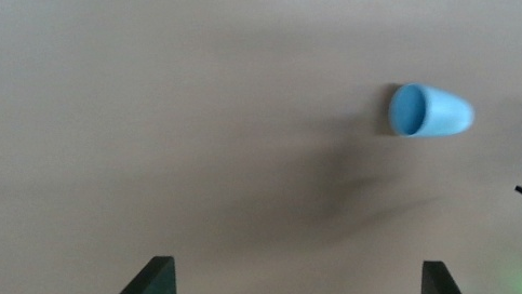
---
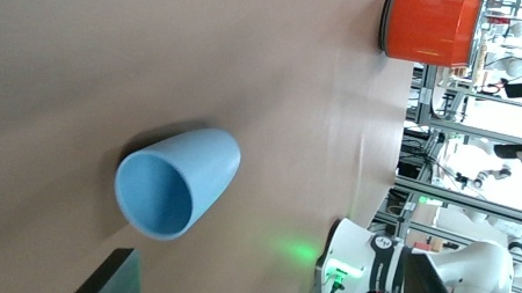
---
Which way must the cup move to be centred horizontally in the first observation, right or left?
left
